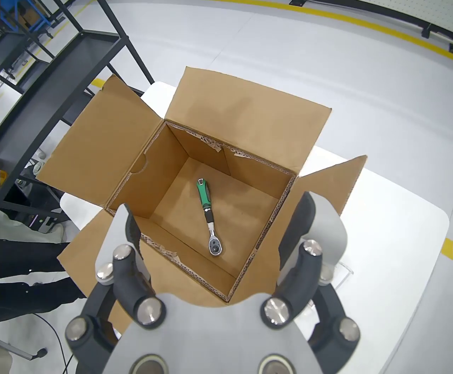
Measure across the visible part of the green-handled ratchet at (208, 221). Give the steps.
True span ≈ 19.5 cm
Edges: (200, 179), (216, 255)
Span in the image = sqrt((216 - 200)^2 + (255 - 179)^2) = 78 px
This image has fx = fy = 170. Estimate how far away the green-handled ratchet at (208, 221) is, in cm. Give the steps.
Distance = focal length * true span / span in the image = 170 * 19.5 / 78 = 42.5 cm
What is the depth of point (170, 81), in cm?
158.7
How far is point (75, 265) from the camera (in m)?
0.285
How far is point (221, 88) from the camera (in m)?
0.335
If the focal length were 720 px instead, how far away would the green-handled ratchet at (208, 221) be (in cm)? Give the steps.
Distance = focal length * true span / span in the image = 720 * 19.5 / 78 = 180.0 cm
